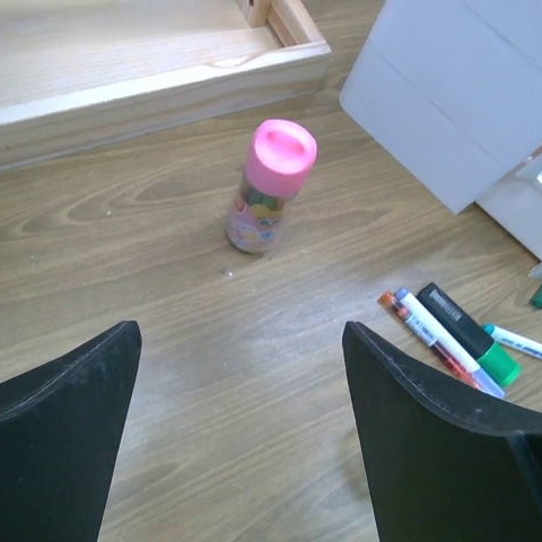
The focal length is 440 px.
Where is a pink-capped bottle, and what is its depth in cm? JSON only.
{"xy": [282, 153], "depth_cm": 27.4}
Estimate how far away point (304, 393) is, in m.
0.348
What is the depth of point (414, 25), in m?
0.354
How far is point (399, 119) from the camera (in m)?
0.422
